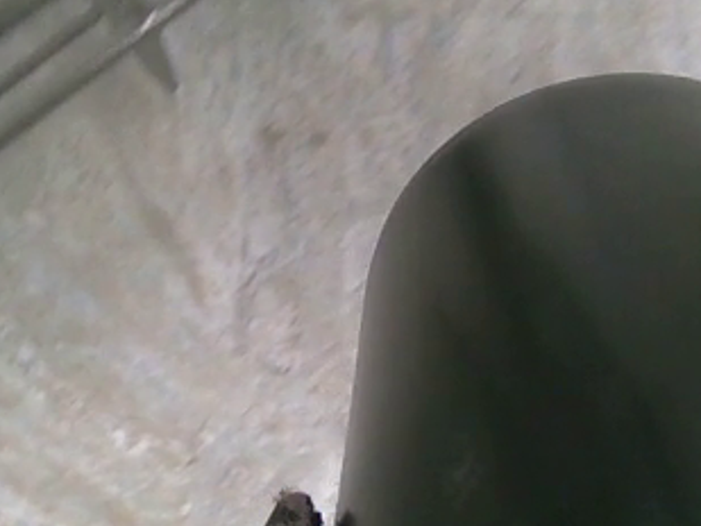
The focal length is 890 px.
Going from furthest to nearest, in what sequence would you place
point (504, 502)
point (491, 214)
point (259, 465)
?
1. point (259, 465)
2. point (491, 214)
3. point (504, 502)

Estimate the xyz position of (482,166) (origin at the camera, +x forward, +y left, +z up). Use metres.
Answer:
(0.109, -0.016, 0.012)

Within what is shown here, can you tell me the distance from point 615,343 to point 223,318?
182 millimetres

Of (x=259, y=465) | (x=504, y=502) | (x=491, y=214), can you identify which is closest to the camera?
(x=504, y=502)

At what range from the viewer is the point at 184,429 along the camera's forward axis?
9.59 inches

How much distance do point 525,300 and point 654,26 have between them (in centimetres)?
20.5

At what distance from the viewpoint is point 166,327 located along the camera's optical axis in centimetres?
24.5

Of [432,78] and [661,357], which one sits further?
[432,78]

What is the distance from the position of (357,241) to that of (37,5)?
111 millimetres

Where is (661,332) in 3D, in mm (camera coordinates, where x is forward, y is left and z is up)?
(72, -25, -6)

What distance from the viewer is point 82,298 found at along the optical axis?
0.797ft

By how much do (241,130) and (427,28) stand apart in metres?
0.061

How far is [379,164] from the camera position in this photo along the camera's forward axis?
252 millimetres

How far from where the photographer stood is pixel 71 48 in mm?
246

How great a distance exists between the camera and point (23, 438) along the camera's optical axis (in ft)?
0.787

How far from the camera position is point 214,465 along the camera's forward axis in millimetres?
244

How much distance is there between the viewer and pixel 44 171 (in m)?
0.244

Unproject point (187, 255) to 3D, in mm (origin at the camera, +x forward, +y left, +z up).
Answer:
(246, 45, 2)

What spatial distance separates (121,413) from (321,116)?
9.9 centimetres

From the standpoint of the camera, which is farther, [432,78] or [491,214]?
[432,78]

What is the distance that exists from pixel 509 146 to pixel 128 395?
0.536 feet

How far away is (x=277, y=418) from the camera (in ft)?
0.806
